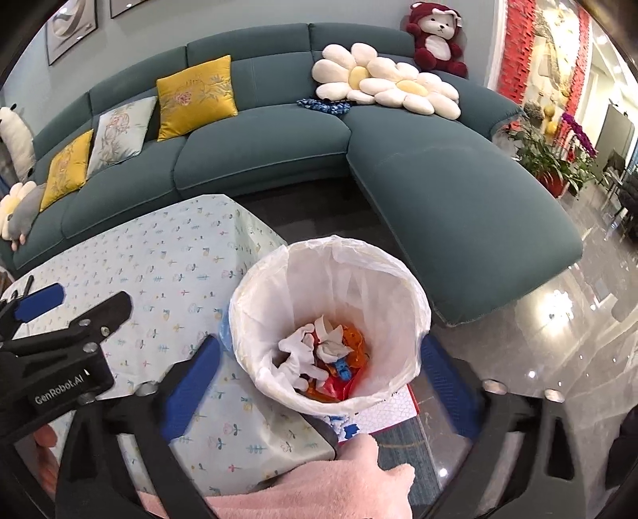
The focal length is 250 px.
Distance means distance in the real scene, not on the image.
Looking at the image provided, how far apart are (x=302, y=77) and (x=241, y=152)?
68.6 centimetres

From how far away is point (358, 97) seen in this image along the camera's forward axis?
3.297 ft

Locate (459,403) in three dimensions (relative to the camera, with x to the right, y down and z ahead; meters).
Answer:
(0.052, 0.050, 0.072)

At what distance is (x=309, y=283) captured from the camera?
1.392 ft

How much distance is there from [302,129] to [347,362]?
0.816 m

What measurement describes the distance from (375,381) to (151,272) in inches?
17.32

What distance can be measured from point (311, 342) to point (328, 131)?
0.771 metres

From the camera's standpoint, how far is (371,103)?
1.006 meters

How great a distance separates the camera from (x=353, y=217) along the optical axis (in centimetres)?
109.3

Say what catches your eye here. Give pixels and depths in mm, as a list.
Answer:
- trash bin (399, 280): 339 mm

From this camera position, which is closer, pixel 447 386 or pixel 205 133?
pixel 447 386

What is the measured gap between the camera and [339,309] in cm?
47.3

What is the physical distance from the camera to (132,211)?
29.99 inches

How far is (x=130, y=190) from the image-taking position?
0.730 meters

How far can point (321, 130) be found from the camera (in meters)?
0.841

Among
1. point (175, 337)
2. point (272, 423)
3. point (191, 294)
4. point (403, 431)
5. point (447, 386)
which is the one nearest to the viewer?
point (447, 386)

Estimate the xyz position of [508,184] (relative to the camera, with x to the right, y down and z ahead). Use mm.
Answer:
(599, -268, 588)

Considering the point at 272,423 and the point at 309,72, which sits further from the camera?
the point at 309,72
